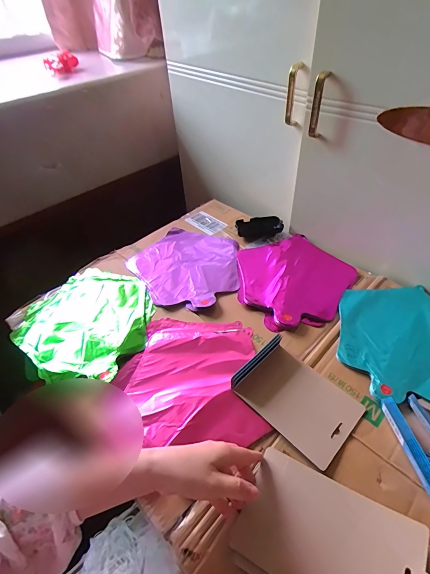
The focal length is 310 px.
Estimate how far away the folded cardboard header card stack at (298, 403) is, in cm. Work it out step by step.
Edges: (249, 360), (346, 441)
Real size ≈ 17.7 cm
Size in the image = √((346 - 249)² + (441 - 360)²) = 126 px
Distance from the camera = focal length × real size / size in the image = 310 × 17.7 / 126 = 43.5 cm
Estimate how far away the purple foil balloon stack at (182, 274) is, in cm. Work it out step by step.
Edges: (126, 268), (238, 268)
Real size ≈ 23.3 cm
Size in the image = 238 - 126 = 112 px
Distance from the camera = focal length × real size / size in the image = 310 × 23.3 / 112 = 64.5 cm
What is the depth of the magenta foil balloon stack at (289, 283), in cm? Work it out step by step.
Edges: (239, 278), (357, 278)
Real size ≈ 23.8 cm
Size in the image = 357 - 239 = 118 px
Distance from the camera = focal length × real size / size in the image = 310 × 23.8 / 118 = 62.5 cm
